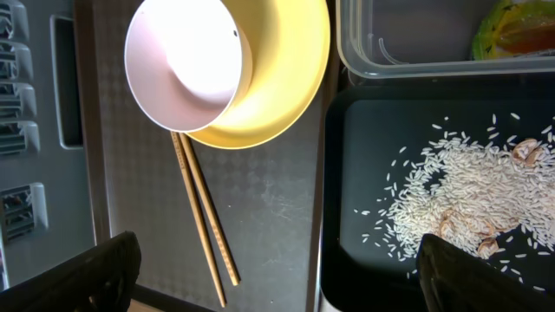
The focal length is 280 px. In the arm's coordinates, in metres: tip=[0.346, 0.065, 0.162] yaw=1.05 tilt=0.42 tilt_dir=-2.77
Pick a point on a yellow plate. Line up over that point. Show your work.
Yellow plate: at (284, 25)
Spot straight below the gripper: (338, 165)
Error right in the image: about -0.052 m
Error up in the image: about 0.121 m
Image right, in the arm's axes = (cos(yaw), sin(yaw)) = (cos(1.05), sin(1.05)) = (0.498, 0.867)
Image up, in the arm's axes = (-sin(yaw), cos(yaw)) = (-0.867, 0.498)
Move = error right * image right + error up * image up = -0.052 * (0.498, 0.867) + 0.121 * (-0.867, 0.498) = (-0.131, 0.015) m
New position = tip + move = (0.346, 0.065) + (-0.131, 0.015) = (0.215, 0.080) m
Distance to move = sqrt((-0.131)^2 + 0.015^2) = 0.132 m
Lined up before moving (within 0.02 m)? 0.132 >= 0.02, so no
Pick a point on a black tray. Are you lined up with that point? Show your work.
Black tray: at (380, 118)
Spot straight below the gripper: (338, 165)
Error right in the image: about 0.033 m
Error up in the image: about 0.042 m
Image right, in the arm's axes = (cos(yaw), sin(yaw)) = (cos(1.05), sin(1.05)) = (0.498, 0.867)
Image up, in the arm's axes = (-sin(yaw), cos(yaw)) = (-0.867, 0.498)
Move = error right * image right + error up * image up = 0.033 * (0.498, 0.867) + 0.042 * (-0.867, 0.498) = (-0.020, 0.050) m
New position = tip + move = (0.346, 0.065) + (-0.020, 0.050) = (0.326, 0.115) m
Distance to move = sqrt((-0.020)^2 + 0.050^2) = 0.054 m
Lined up (within 0.02 m)? 0.054 >= 0.02, so no
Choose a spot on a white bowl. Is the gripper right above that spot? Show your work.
White bowl: at (187, 56)
Spot straight below the gripper: (338, 165)
Error right in the image: about -0.153 m
Error up in the image: about 0.100 m
Image right, in the arm's axes = (cos(yaw), sin(yaw)) = (cos(1.05), sin(1.05)) = (0.498, 0.867)
Image up, in the arm's axes = (-sin(yaw), cos(yaw)) = (-0.867, 0.498)
Move = error right * image right + error up * image up = -0.153 * (0.498, 0.867) + 0.100 * (-0.867, 0.498) = (-0.163, -0.083) m
New position = tip + move = (0.346, 0.065) + (-0.163, -0.083) = (0.183, -0.018) m
Distance to move = sqrt((-0.163)^2 + (-0.083)^2) = 0.183 m
Lined up (within 0.02 m)? 0.183 >= 0.02, so no
